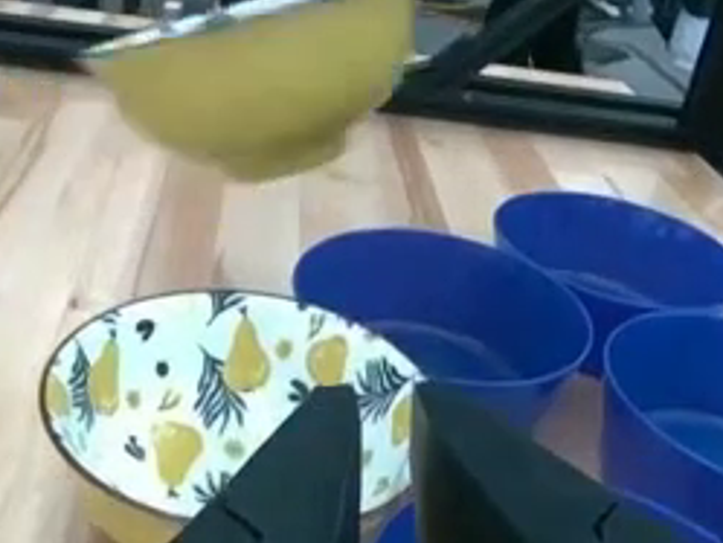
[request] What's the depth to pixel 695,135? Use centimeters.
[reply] 78.0 centimeters
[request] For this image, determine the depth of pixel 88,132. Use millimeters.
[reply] 619 millimeters
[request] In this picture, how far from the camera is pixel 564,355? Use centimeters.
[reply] 40.7 centimeters
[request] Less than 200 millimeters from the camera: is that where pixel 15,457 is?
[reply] no
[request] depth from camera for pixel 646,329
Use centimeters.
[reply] 41.3 centimeters
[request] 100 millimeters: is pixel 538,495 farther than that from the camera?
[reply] no
